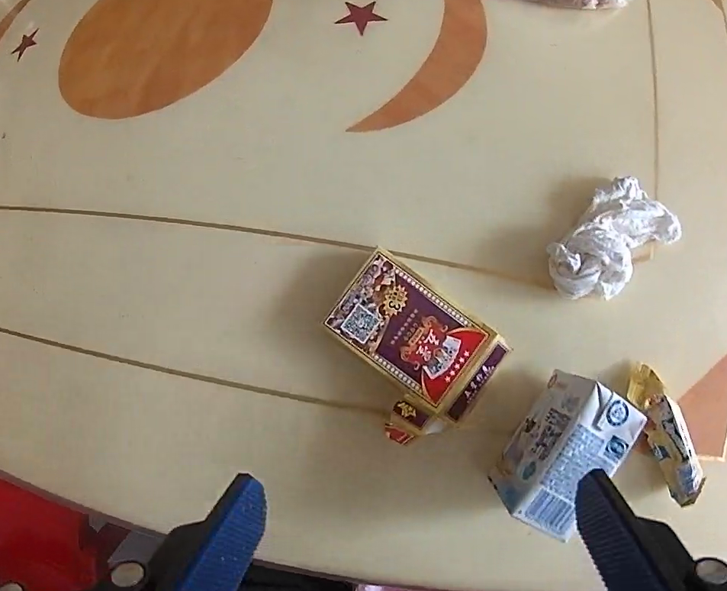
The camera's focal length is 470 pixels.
Q1. how far away is the cream table at (158, 264) from the camera in this shot
In millimetres, please. Use a full sentence.
A1. The distance from the camera to the cream table at (158, 264) is 298 mm.

Q2. Is the yellow snack wrapper at (669, 436) nearer to the camera than the surface at (89, 381), or the other way round? Use a full sentence.
A2. In the depth comparison of the surface at (89, 381) and the yellow snack wrapper at (669, 436), the closer one is the yellow snack wrapper at (669, 436).

Q3. Would you say the surface at (632, 137) or the small milk carton at (566, 455) is farther from the camera? Use a full sentence.
A3. Of the two, the surface at (632, 137) and the small milk carton at (566, 455), the farther is the surface at (632, 137).

Q4. How much distance lies between the yellow snack wrapper at (669, 436) and the small milk carton at (566, 455), point to point (millimetres)? Use a full sentence.
A4. The real-world distance between the yellow snack wrapper at (669, 436) and the small milk carton at (566, 455) is approximately 107 mm.

Q5. The surface at (567, 61) vs the red-and-gold box at (417, 340), which is nearer the lens? Use a full sentence.
A5. Of the surface at (567, 61) and the red-and-gold box at (417, 340), the camera is closer to the red-and-gold box at (417, 340).

